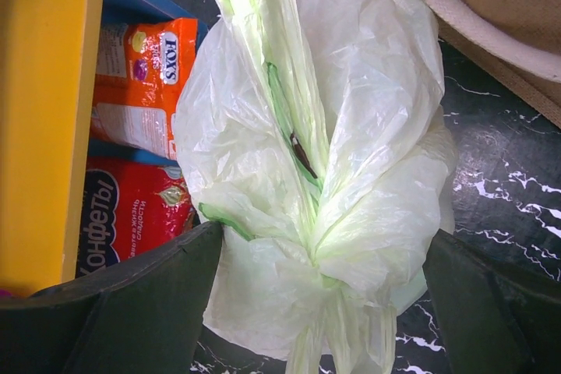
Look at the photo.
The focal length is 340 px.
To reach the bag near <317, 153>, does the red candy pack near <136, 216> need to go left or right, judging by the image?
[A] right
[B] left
A
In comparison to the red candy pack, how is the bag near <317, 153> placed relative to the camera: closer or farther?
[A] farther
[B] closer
B
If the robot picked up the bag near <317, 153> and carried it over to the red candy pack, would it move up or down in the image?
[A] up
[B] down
B
